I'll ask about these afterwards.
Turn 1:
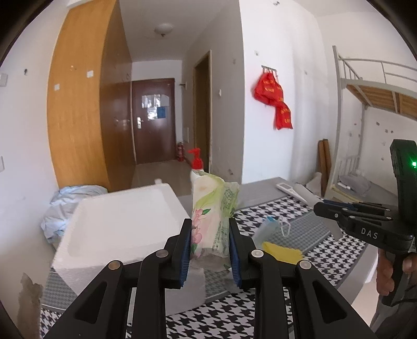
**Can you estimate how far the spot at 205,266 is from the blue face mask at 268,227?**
About 0.8 ft.

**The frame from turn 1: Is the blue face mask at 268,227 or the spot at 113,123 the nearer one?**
The blue face mask at 268,227.

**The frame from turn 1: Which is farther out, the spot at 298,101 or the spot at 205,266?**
The spot at 298,101.

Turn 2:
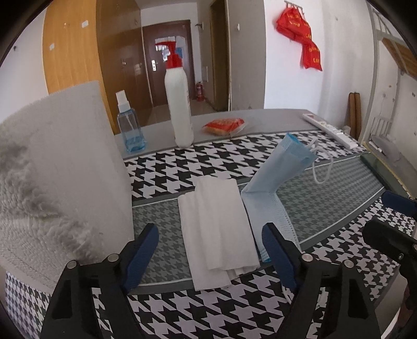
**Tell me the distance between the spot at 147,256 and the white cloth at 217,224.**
About 0.3 ft.

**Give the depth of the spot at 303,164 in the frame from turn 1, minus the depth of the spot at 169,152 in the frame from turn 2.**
5.3 ft.

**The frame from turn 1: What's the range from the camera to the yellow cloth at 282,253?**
About 0.9 ft.

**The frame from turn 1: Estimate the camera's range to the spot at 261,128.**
About 4.8 ft.

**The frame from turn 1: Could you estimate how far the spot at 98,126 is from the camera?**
About 3.4 ft.

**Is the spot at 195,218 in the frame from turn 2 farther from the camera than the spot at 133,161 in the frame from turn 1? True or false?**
False.

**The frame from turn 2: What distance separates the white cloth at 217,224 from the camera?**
About 0.5 ft.

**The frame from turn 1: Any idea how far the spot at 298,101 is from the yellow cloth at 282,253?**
About 6.1 ft.

